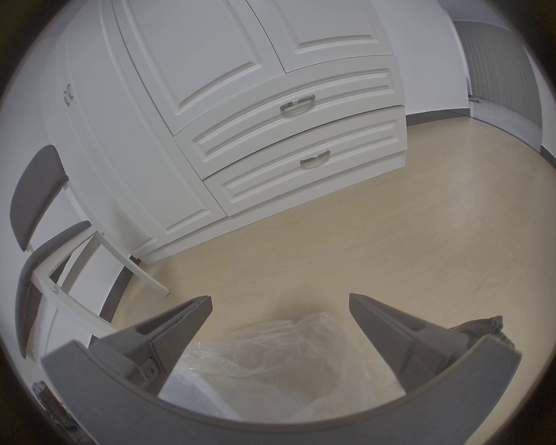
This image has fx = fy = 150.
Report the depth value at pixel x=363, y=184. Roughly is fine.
About 539 mm
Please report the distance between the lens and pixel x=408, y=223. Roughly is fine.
About 336 mm
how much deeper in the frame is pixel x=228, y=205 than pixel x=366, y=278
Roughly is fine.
About 278 mm
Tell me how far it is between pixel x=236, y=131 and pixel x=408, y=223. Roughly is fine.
About 569 mm
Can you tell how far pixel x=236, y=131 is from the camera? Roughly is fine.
About 404 mm
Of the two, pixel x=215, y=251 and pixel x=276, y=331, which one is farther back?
Pixel x=215, y=251
